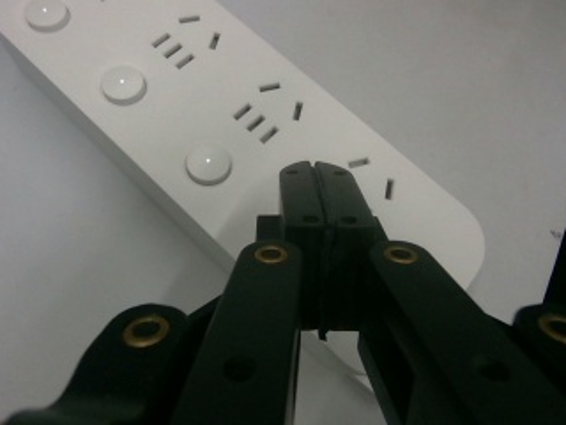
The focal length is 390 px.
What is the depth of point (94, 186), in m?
0.154
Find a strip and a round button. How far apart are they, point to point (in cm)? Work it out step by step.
Strip: at (175, 98), depth ≈ 13.6 cm
Round button: at (209, 163), depth ≈ 12.8 cm
Gap across the image ≈ 2.8 cm
Depth gap = 13.6 − 12.8 = 0.8 cm
Distance = √(gap across the image² + depth gap²) = √(2.8² + 0.8²) = 2.9 cm
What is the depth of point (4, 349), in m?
0.132
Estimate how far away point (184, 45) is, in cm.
14.3
